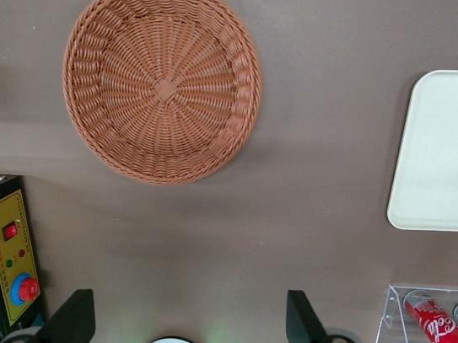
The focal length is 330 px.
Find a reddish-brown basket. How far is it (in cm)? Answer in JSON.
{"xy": [163, 81], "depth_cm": 51.9}
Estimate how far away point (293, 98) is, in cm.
52.5
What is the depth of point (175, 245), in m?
0.631
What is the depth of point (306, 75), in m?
0.512
